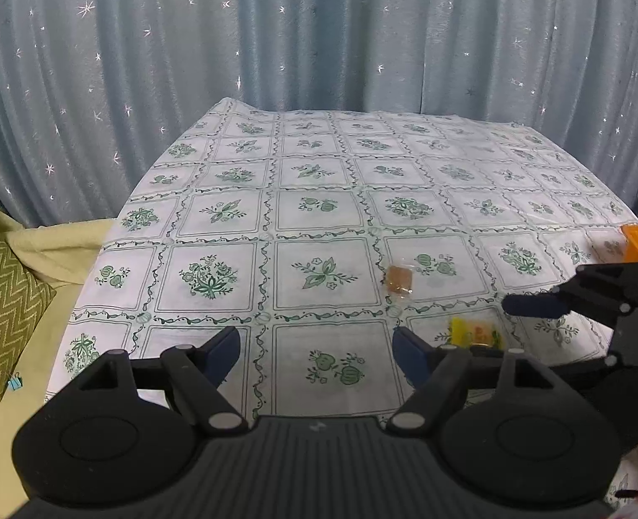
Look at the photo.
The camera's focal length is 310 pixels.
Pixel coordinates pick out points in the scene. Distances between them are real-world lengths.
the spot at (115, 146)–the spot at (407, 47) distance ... 69.7 centimetres
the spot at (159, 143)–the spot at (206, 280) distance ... 55.8 centimetres
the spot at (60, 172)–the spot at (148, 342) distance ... 81.1 centimetres
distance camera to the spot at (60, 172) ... 64.6 centimetres
